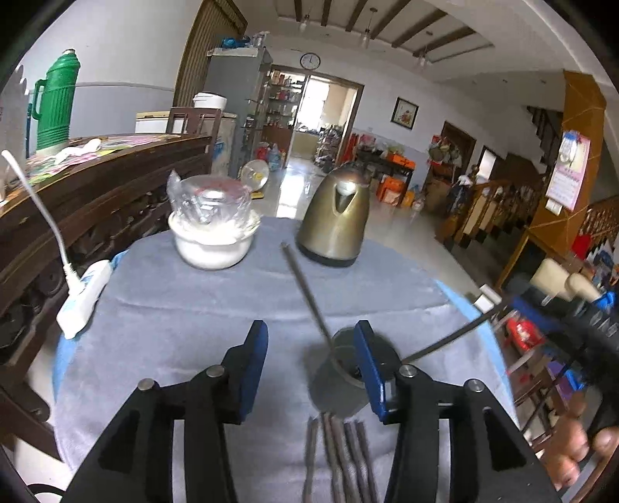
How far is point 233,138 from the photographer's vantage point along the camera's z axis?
7.409 feet

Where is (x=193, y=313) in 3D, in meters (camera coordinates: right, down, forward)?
(-0.179, 0.073, 0.334)

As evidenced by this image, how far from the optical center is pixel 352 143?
392.5 centimetres

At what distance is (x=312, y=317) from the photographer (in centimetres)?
39.7

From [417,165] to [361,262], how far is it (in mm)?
4586

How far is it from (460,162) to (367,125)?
2.216 metres

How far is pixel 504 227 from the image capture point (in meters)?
2.554

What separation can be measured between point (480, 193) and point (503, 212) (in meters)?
0.638

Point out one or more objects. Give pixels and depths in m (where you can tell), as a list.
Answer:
- white power strip [83,298]
- plastic-wrapped glass lid [216,199]
- long metal utensil [306,294]: 0.443 m
- brass-coloured electric kettle [335,220]: 0.493 m
- grey cloth [174,309]: 0.326 m
- round metal utensil holder [350,377]: 0.203 m

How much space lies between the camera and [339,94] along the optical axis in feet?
12.021

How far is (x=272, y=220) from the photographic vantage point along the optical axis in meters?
0.679

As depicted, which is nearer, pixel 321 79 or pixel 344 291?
pixel 344 291

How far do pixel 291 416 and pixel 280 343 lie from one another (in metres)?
0.115

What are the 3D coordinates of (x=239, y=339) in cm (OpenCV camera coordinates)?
(-10.0, 10.5, 32.3)

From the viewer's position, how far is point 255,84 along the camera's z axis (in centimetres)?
214.7

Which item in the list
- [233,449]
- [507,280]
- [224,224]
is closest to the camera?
[233,449]

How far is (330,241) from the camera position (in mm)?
514

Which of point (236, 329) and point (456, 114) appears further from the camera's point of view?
point (456, 114)
